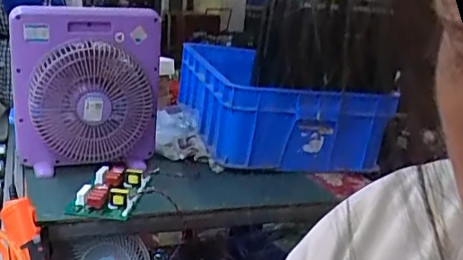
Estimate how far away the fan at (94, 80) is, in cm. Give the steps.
Edge pixels: (49, 6), (49, 177)
True size ≈ 36.5 cm
Size in the image = 177 − 6 = 171 px
Focal length ≈ 530 px
Depth = focal length × true size ÷ size in the image = 530 × 36.5 ÷ 171 = 113.1 cm
